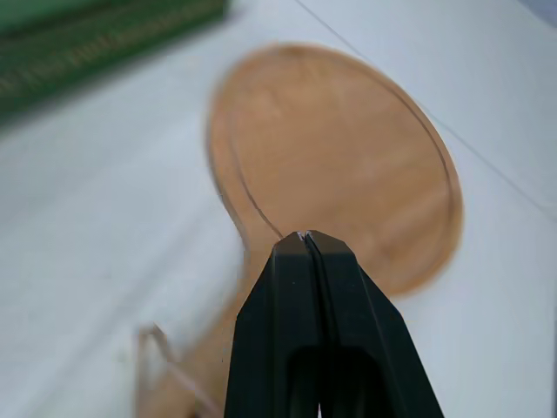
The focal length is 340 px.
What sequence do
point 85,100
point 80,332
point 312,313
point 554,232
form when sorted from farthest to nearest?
point 554,232 > point 85,100 > point 80,332 > point 312,313

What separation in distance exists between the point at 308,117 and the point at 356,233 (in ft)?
0.285

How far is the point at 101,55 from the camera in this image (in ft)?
0.614

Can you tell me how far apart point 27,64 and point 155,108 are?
2.56 inches

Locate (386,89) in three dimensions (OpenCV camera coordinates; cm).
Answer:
(8.9, -9.9, 28.0)

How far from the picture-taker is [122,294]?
16.2 cm

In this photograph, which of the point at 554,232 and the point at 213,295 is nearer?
the point at 213,295

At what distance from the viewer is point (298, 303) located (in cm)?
6.4

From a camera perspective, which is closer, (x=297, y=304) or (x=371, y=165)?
(x=297, y=304)

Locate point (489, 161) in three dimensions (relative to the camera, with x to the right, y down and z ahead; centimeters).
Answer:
(20.1, -4.4, 32.1)

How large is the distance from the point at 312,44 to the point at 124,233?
0.217 meters

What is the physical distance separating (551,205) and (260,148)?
0.309 m

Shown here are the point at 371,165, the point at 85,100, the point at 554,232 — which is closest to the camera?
the point at 85,100

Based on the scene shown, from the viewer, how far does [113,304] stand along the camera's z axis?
0.160 metres

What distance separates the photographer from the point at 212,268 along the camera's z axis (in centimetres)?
18.2

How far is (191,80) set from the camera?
223mm

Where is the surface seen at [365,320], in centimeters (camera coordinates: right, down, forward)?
(1.6, 2.0, 6.1)

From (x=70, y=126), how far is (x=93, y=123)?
11 millimetres

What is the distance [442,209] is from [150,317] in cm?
20.9

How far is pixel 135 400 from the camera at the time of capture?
0.147 meters

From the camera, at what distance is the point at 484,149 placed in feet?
1.067

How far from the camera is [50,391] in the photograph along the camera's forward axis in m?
0.140

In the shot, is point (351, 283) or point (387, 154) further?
point (387, 154)
